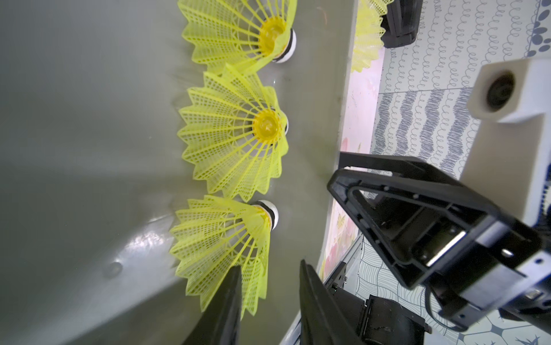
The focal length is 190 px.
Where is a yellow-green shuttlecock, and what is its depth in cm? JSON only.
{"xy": [232, 134], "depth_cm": 13.2}
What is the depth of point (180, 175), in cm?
11.3
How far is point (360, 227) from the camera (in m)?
0.13
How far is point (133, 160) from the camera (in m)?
0.09
